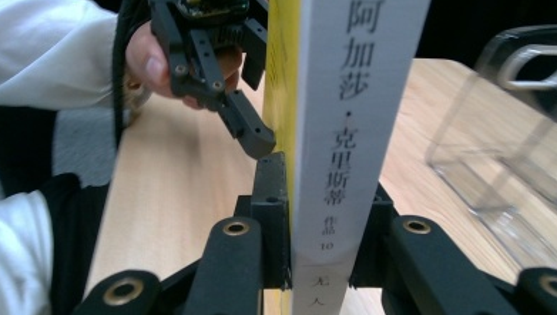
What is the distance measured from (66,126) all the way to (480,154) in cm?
151.3

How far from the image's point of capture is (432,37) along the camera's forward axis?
137.1 centimetres

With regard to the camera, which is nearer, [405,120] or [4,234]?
[4,234]

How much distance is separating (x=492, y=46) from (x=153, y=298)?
323 millimetres

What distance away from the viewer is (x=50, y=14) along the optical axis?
266 mm

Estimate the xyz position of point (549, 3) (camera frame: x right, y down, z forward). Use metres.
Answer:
(1.036, -0.589, 1.160)

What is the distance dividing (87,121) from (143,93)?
127.4 centimetres

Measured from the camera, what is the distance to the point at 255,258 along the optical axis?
0.202ft

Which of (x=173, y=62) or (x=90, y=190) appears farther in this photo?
(x=90, y=190)

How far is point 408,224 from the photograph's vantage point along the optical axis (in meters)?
0.07

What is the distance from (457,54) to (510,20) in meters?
0.21

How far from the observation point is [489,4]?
4.039 ft

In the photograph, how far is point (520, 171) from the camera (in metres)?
0.24

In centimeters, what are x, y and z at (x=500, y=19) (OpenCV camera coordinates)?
(91.0, -56.6, 124.0)

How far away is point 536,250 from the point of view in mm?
261

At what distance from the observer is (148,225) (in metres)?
0.24

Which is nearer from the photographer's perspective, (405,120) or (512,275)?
(512,275)
